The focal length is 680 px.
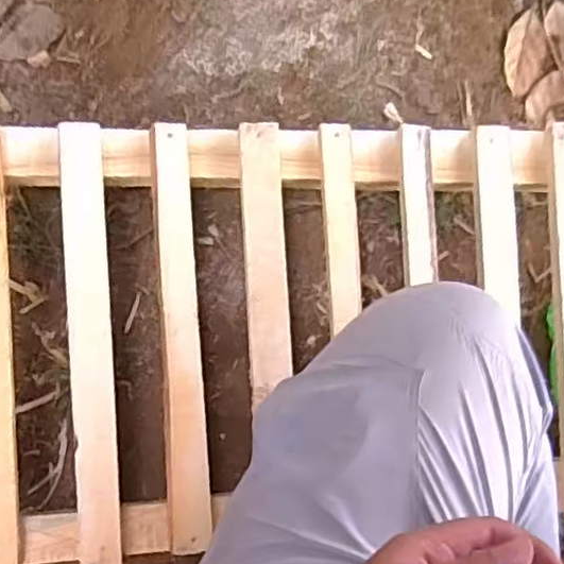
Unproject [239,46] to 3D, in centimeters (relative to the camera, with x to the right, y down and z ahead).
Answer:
(-4.3, -23.0, 75.7)

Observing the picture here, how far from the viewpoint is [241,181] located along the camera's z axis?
682mm

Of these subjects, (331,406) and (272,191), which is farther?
(272,191)

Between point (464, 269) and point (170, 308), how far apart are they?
0.351 meters

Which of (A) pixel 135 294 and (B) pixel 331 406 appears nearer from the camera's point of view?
(B) pixel 331 406

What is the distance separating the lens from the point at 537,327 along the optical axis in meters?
0.837

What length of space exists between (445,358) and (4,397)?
15.13 inches

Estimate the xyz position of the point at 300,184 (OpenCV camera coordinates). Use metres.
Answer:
(0.018, -0.090, 0.712)

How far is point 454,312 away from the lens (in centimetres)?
51.4

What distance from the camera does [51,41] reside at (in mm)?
746

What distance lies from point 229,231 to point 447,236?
26.7 cm

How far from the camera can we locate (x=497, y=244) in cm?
70.8

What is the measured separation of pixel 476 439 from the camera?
47.2cm

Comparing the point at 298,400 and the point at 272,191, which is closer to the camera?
the point at 298,400

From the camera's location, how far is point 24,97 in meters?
0.742

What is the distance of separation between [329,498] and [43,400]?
1.153 feet

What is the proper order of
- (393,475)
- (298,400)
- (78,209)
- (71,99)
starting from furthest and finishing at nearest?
(71,99) > (78,209) > (298,400) > (393,475)

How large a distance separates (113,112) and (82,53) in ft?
0.216

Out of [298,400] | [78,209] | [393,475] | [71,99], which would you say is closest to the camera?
[393,475]

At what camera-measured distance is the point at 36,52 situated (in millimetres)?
745

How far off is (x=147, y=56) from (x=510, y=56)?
472mm

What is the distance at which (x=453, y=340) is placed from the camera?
19.70 inches

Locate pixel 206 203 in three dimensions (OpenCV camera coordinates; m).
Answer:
(-0.075, -0.072, 0.706)
